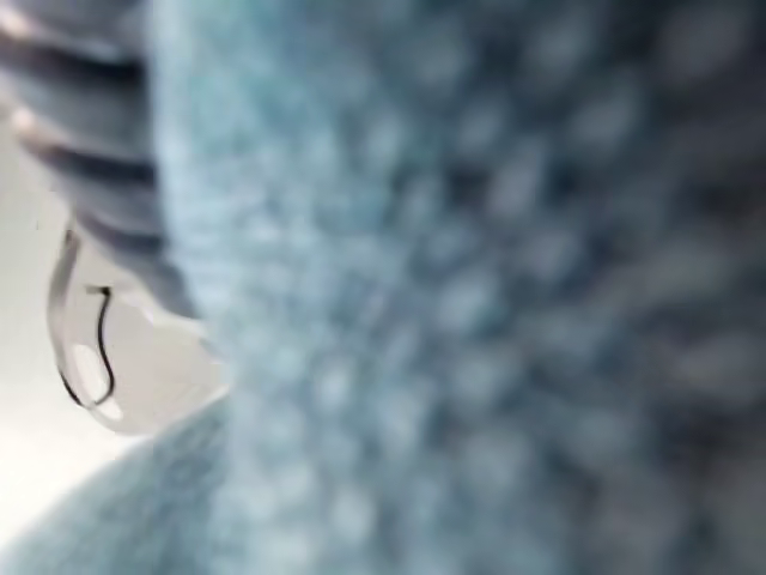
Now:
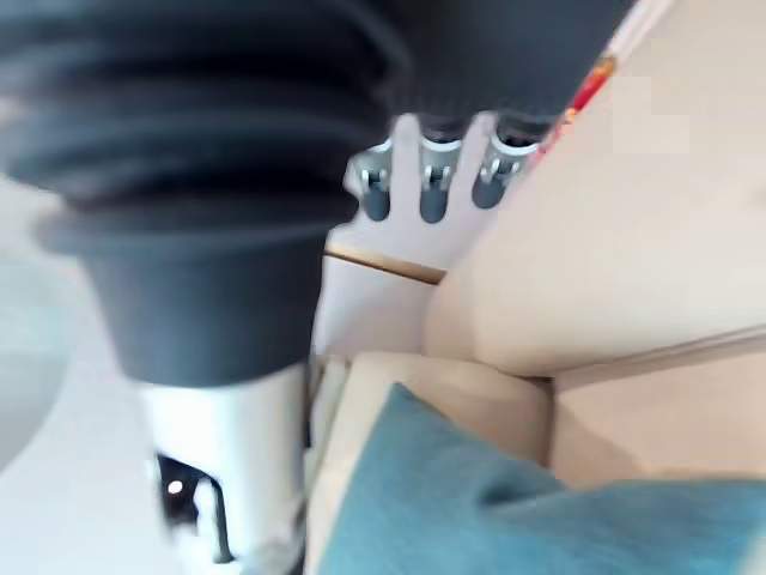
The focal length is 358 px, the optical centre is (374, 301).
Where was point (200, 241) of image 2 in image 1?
moved
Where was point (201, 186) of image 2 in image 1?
moved
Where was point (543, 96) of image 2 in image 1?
moved
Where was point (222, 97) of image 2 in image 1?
moved
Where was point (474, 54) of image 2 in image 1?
moved
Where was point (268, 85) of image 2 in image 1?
moved
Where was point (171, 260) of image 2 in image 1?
moved
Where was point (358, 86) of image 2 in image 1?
moved
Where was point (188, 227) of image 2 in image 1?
moved
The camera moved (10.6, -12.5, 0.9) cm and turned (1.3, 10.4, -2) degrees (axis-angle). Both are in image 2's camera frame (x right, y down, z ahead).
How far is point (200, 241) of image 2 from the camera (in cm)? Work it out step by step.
Same point in image 1: it moved, so can't triangulate
Estimated depth ~ 6.5 cm
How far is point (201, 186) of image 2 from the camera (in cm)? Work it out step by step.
Same point in image 1: it moved, so can't triangulate
Estimated depth ~ 6.3 cm
